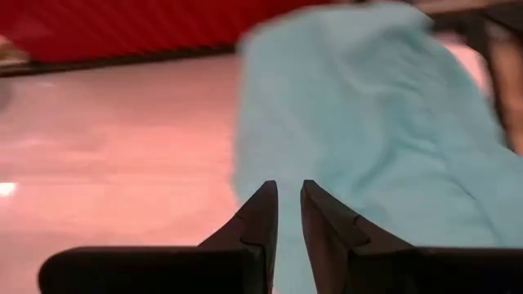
<question>Say whether the arm needs to shift left or right to align with the turquoise cloth located at <368, 121>.</question>
<answer>Right</answer>
<question>How much more must the gripper move forward for its fingers to be level with the turquoise cloth located at <368, 121>? No need to be exact. Spell it out.</question>
<answer>One hundred fifty-two millimetres</answer>
